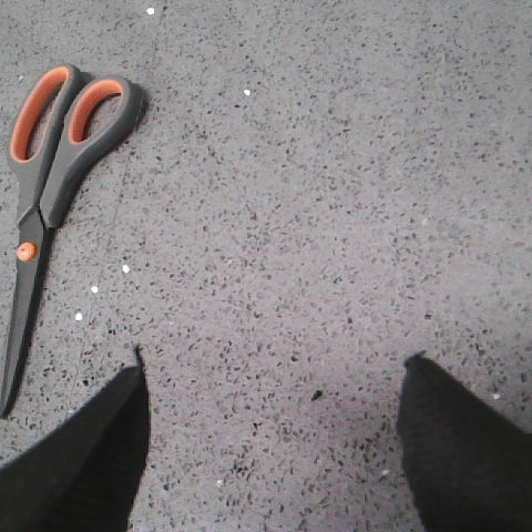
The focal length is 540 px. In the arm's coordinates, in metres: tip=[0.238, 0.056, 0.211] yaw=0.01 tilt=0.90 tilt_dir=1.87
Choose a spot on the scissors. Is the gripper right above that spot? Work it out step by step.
Scissors: at (51, 174)
Spot straight below the gripper: (373, 457)
Error right in the image ≈ -0.153 m
Error up in the image ≈ 0.154 m
Image right, in the arm's axes = (cos(yaw), sin(yaw)) = (cos(0.01), sin(0.01)) = (1.000, 0.010)
Image up, in the arm's axes = (-sin(yaw), cos(yaw)) = (-0.010, 1.000)
Move = error right × image right + error up × image up = -0.153 × (1.000, 0.010) + 0.154 × (-0.010, 1.000) = (-0.155, 0.152) m
New position = tip + move = (0.238, 0.056) + (-0.155, 0.152) = (0.083, 0.208) m
Distance to move = √((-0.155)² + 0.152²) = 0.217 m
Lined up (within 0.02 m)? 0.217 ≥ 0.02, so no
